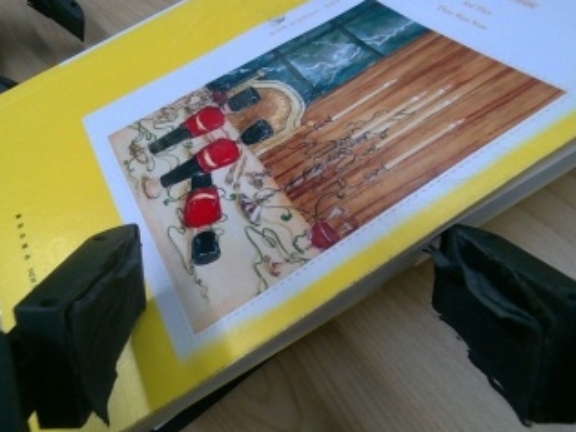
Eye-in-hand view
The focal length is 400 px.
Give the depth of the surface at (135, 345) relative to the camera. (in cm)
roughly 8.2 centimeters
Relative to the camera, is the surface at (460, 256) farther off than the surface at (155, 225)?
no
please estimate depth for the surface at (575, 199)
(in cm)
roughly 15.9 centimeters
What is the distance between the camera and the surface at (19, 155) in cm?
roughly 13.2 centimeters
